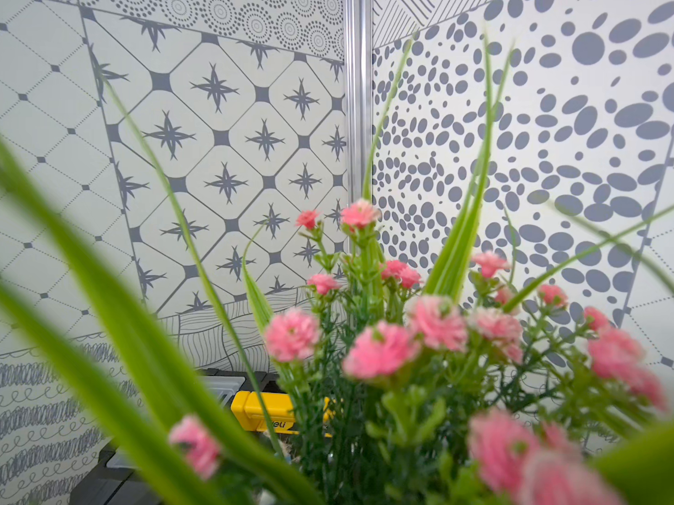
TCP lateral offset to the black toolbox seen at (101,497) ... left by 25.8 cm
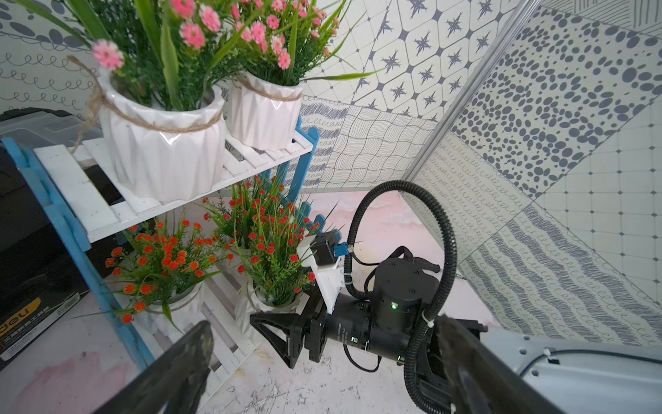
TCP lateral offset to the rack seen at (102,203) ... left by 17.8 cm
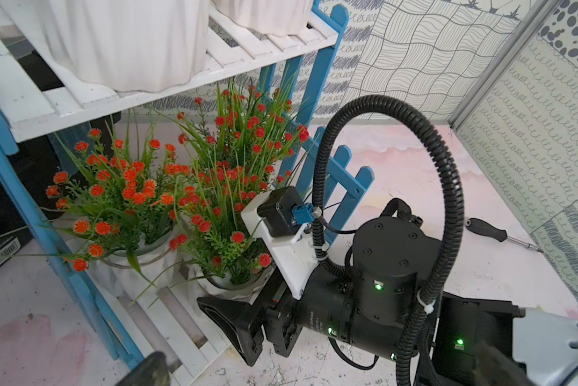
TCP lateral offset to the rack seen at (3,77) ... left by 16.3 cm
